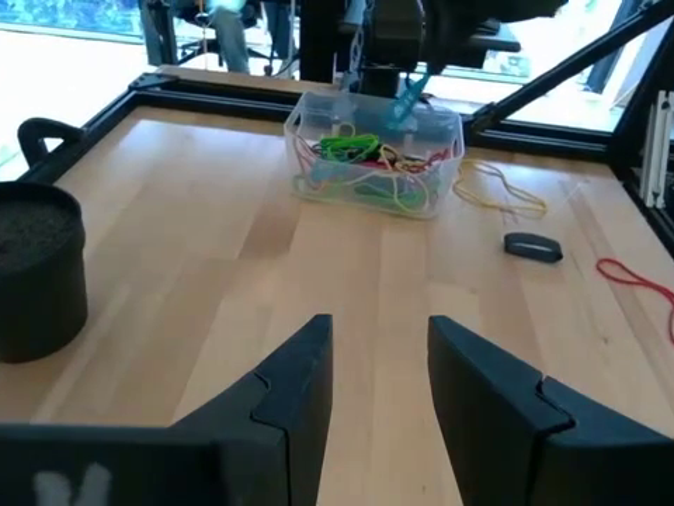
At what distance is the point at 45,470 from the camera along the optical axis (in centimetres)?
3.5

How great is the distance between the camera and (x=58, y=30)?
11.025 ft

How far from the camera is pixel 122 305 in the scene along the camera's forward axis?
38.9cm

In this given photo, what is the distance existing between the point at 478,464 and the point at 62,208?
0.364 m

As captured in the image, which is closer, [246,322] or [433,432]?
[433,432]

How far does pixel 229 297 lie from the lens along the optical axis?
40.8cm

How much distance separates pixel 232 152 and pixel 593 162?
1.716 ft

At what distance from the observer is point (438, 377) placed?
3.78 inches

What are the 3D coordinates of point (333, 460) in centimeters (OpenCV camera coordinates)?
(-0.3, 14.0, 30.5)

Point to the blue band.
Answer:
(413, 90)

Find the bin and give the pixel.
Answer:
[377,141]

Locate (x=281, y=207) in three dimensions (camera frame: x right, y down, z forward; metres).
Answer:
(-0.064, -0.052, 0.520)

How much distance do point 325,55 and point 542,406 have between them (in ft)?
3.125

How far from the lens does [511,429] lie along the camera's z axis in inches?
2.57

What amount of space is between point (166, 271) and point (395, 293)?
21.7cm

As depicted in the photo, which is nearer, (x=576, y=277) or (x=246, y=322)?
(x=246, y=322)

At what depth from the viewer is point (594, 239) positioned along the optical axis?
52.9 centimetres

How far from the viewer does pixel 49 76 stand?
291.9cm

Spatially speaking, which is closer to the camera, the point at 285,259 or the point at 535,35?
the point at 285,259
